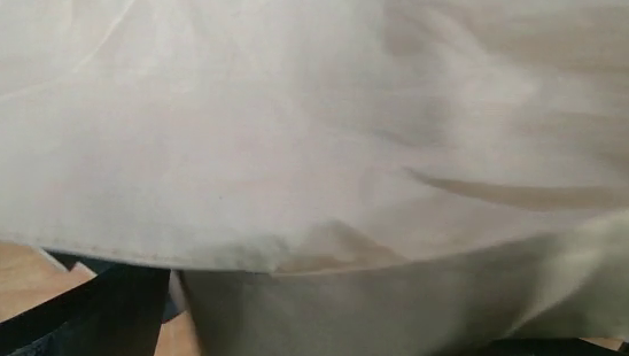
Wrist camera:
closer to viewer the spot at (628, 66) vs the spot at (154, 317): The spot at (154, 317).
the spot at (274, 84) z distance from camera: 27.9 centimetres.
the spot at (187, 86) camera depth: 27.7 centimetres.
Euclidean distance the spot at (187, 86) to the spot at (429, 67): 13.4 centimetres.
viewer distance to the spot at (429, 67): 27.7 centimetres.
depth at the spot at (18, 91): 27.3 centimetres.
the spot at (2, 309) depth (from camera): 29.3 centimetres.
